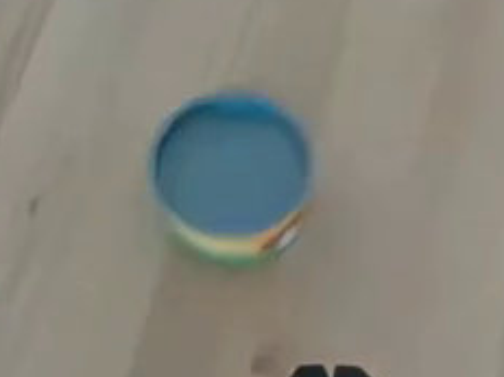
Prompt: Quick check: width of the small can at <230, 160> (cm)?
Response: 6 cm

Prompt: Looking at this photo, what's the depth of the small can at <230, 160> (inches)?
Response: 11 in

